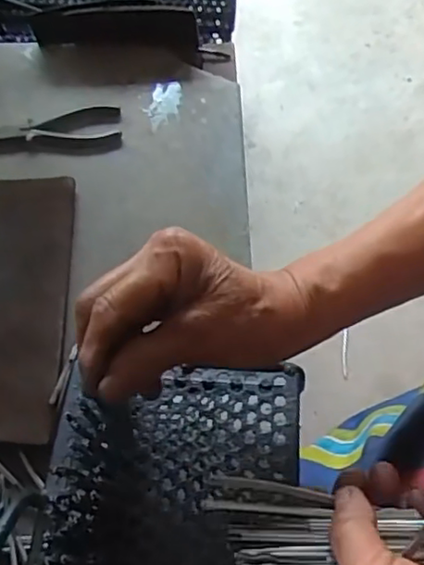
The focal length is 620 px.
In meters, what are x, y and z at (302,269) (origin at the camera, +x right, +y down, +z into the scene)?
(0.048, -0.007, 0.327)

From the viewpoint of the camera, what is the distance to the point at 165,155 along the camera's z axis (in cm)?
60.7

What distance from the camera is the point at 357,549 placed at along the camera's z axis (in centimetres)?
26.8

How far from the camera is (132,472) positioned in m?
0.369

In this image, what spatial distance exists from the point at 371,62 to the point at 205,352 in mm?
1279

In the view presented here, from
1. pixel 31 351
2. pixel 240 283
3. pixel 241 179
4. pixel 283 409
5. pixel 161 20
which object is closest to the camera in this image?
pixel 240 283

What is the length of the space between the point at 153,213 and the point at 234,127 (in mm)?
129

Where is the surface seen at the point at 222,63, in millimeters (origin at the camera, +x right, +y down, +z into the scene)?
(12, -243, 673)

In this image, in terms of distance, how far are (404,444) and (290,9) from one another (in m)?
1.356

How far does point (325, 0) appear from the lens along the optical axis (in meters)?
1.532

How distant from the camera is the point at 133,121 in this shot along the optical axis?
626mm

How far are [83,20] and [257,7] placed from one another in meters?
0.954

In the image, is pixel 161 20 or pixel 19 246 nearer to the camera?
pixel 19 246

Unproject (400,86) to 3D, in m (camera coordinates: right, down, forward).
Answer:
(0.415, -0.432, 1.350)

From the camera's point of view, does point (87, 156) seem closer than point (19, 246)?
No

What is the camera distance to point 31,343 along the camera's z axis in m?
0.493

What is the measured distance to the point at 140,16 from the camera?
0.657m

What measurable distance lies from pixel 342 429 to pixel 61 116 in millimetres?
412

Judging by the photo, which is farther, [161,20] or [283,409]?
[161,20]

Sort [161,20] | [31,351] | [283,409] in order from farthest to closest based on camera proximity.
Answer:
[161,20]
[31,351]
[283,409]

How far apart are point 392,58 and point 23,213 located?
112.8 cm

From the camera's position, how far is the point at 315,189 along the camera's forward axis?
3.966 ft

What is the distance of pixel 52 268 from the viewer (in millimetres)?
532
